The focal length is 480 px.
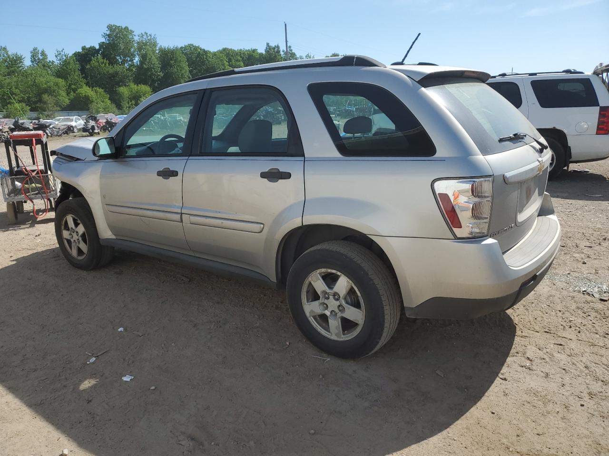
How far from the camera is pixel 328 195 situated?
9.95 ft

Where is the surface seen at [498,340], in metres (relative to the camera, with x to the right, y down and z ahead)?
(1.40, 0.81, 3.43)

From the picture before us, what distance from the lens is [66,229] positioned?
5082 millimetres

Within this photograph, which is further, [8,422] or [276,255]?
[276,255]

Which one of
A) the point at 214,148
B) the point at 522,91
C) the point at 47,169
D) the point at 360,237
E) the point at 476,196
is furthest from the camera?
the point at 522,91

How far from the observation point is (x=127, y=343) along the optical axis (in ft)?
11.7

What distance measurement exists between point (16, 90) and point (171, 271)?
7138 centimetres

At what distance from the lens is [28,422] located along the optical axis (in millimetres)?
2742

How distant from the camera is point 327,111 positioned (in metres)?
3.16

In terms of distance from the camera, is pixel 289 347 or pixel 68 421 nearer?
pixel 68 421

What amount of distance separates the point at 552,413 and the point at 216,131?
2997 mm

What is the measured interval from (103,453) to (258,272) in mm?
1570

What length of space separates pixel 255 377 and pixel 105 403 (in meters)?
0.91

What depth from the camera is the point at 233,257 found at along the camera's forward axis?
372 centimetres

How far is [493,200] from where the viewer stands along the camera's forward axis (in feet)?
8.59

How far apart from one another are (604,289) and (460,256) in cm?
237

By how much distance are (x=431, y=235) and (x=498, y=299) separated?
545mm

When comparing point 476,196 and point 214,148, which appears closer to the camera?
point 476,196

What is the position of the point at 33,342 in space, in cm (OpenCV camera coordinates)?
(-206, 88, 363)

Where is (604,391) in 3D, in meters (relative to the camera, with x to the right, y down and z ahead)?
(1.77, 0.97, 2.82)

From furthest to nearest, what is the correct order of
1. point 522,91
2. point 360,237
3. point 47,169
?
point 522,91 → point 47,169 → point 360,237

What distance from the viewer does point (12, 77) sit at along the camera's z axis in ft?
221

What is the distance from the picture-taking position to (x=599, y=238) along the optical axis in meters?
5.57
